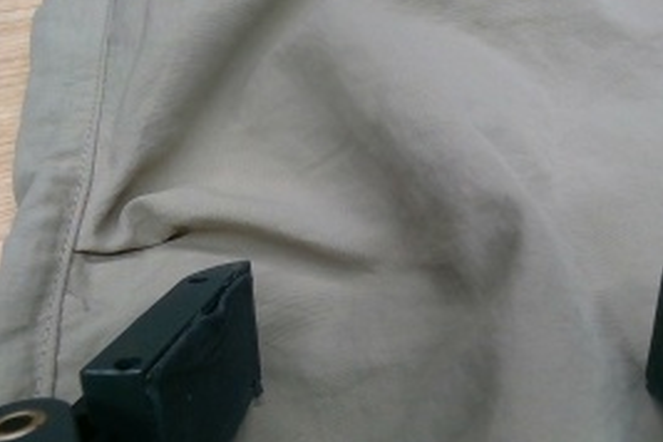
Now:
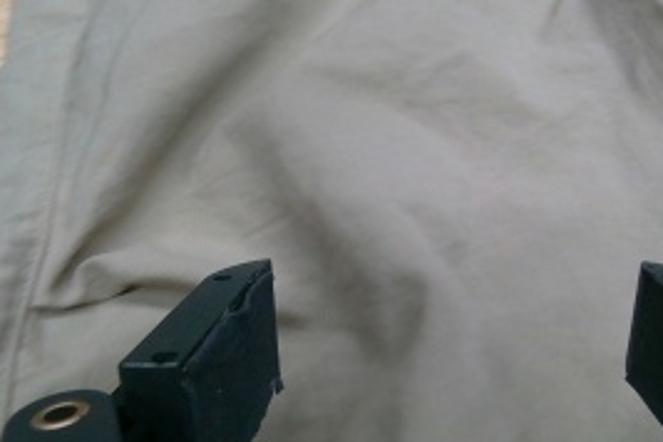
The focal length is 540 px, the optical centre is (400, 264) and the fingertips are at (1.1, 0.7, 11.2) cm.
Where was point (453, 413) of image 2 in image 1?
[551, 358]
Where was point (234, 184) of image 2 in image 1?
[288, 117]
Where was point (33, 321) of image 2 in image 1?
[79, 265]
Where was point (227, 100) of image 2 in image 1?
[277, 27]
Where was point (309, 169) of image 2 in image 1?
[373, 90]
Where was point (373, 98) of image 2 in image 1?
[438, 18]
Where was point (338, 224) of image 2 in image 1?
[410, 146]
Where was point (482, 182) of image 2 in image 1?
[564, 110]
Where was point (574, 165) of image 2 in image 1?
out of view
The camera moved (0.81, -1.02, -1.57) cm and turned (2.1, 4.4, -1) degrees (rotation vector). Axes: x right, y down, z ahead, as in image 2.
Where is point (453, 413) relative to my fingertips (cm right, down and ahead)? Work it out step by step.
Match in image 1: (551, 358)
Lens distortion: small
Corrected for the turn = (551, 358) rotated by (-2.1, -4.4, 1) degrees = (506, 379)
Shift in x = 506 - 453 = 53 px
Pixels from centre = 506 - 400 = 106 px
Depth = (focal length * move right - pixels from centre * move ahead) / shift = (540 * 0.81 - 106 * (-1.57)) / 53 = (437.4 - (-166.42)) / 53 = 603.82 / 53 = 11.4 cm
Right of the camera = (x - centre x) * depth / focal length = (453 - 400) * 11.4 / 540 = 1.1 cm
Down from the camera = (y - centre y) * depth / focal length = (413 - 264) * 11.4 / 540 = 3.1 cm
Offset = (right, down, depth) - fingertips = (1.1, 3.1, 11.4) - (1.1, 0.7, 11.2) = (0.0, 2.4, 0.2) cm
Is that point where the fingertips would close? no
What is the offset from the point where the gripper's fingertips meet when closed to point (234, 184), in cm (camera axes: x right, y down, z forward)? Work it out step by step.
Match in image 1: (288, 117)
Lens distortion: small
Corrected for the turn = (288, 117) rotated by (-2.1, -4.4, 1) degrees = (248, 133)
Shift in y = 133 - 184 = -51 px
Pixels from centre = 133 - 264 = -131 px
Depth = (focal length * move down - pixels from centre * move ahead) / shift = (540 * (-1.02) - (-131) * (-1.57)) / (-51) = (-550.8 - 205.67) / (-51) = -756.47 / (-51) = 14.8 cm
Right of the camera = (x - centre x) * depth / focal length = (234 - 400) * 14.8 / 540 = -4.5 cm
Down from the camera = (y - centre y) * depth / focal length = (184 - 264) * 14.8 / 540 = -2.2 cm
Offset = (right, down, depth) - fingertips = (-4.5, -2.2, 14.8) - (1.1, 0.7, 11.2) = (-5.6, -2.9, 3.6) cm
Is that point where the fingertips would close? no
